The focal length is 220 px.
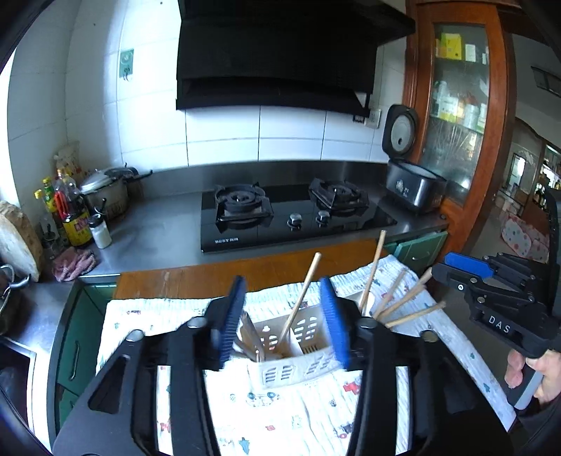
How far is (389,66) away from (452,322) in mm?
1273

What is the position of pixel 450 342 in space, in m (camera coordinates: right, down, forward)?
(0.381, 0.264, 0.328)

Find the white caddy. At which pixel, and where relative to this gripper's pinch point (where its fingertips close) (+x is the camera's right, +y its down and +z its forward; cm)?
(298, 365), offset (2.0, 14.1, 10.3)

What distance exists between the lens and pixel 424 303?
0.443 metres

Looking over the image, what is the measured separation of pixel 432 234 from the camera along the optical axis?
0.834m

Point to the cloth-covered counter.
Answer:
(301, 421)

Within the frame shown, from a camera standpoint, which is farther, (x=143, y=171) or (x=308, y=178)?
(x=308, y=178)

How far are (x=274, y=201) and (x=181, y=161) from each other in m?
0.467

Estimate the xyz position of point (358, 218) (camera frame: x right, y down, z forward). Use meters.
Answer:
(0.300, -0.032, 0.829)

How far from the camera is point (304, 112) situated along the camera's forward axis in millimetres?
926

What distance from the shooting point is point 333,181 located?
100.4 centimetres

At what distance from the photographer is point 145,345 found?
6.4 cm

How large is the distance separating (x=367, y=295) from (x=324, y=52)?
0.944 metres

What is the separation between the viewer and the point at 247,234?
68.8 cm

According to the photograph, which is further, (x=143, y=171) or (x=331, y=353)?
(x=143, y=171)

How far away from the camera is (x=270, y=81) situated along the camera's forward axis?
0.758 metres

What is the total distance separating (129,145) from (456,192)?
64.29 inches

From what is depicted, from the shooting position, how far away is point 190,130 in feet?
2.688

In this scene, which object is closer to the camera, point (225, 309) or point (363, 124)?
point (225, 309)
